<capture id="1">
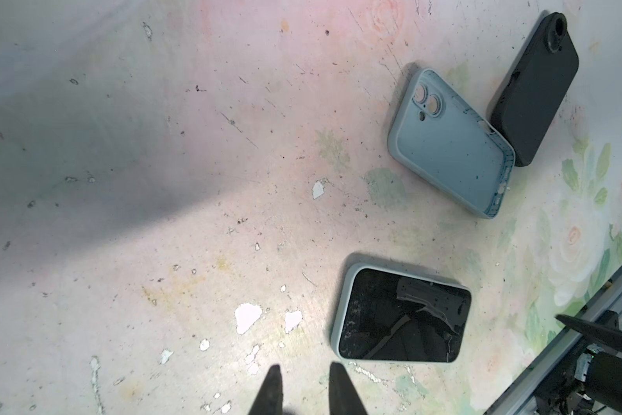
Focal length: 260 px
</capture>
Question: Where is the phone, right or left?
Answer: right

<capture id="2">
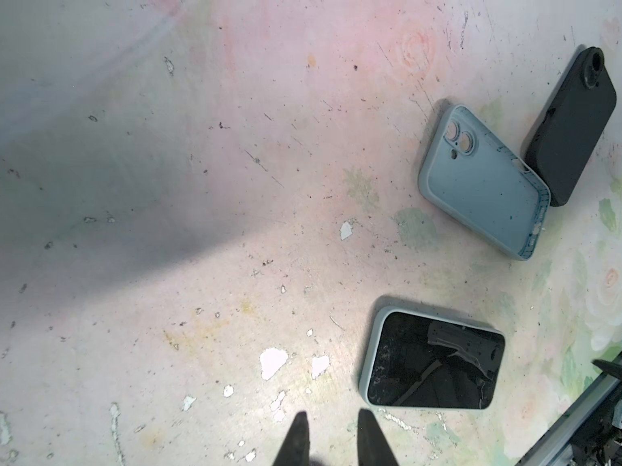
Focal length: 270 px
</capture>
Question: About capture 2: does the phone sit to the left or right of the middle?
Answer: right

